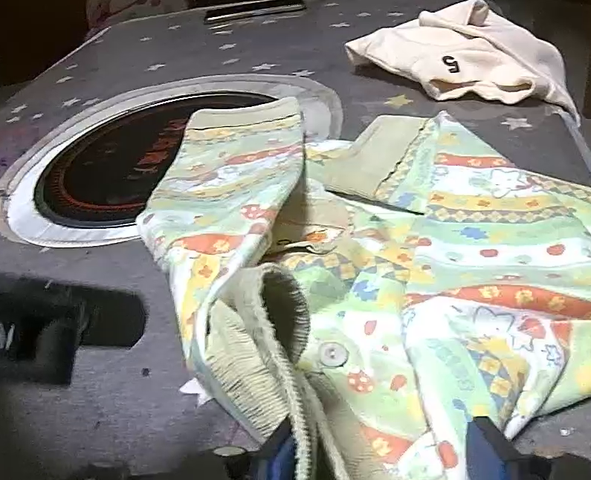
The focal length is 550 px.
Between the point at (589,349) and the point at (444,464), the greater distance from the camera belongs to the point at (589,349).
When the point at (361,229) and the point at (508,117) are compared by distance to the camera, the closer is the point at (361,229).
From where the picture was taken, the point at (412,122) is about 373 millimeters away.
